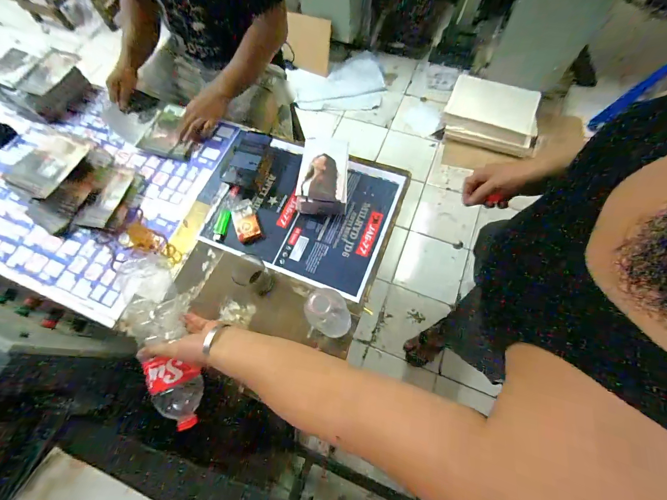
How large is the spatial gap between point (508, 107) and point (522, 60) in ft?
0.938

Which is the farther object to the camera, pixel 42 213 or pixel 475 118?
pixel 475 118

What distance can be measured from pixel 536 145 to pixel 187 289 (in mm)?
1592

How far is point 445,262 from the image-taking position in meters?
1.325

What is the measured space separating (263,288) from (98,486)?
0.575 meters

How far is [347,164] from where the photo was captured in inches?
29.27

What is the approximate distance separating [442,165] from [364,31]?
0.926 meters

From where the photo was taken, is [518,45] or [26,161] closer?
[26,161]

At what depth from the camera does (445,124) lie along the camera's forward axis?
1511 mm

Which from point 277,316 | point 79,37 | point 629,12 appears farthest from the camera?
point 79,37

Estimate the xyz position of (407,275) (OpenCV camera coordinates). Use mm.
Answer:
(334, 115, 1322)

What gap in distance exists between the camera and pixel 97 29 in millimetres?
1964

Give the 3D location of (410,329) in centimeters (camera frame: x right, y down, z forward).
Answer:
(32.8, 34.1, 125.0)

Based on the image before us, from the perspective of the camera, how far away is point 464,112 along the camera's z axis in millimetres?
1401

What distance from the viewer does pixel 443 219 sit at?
1404 mm

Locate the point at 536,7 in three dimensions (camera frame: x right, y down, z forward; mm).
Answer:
(856, -1022, 1229)

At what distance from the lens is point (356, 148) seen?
1587 millimetres

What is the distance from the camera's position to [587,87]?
1.474 meters

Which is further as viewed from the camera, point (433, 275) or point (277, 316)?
point (433, 275)

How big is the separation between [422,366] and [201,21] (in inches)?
52.13

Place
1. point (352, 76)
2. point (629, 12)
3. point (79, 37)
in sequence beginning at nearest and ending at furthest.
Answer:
point (629, 12), point (352, 76), point (79, 37)

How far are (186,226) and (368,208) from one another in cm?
43.2

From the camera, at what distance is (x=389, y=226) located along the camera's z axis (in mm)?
690
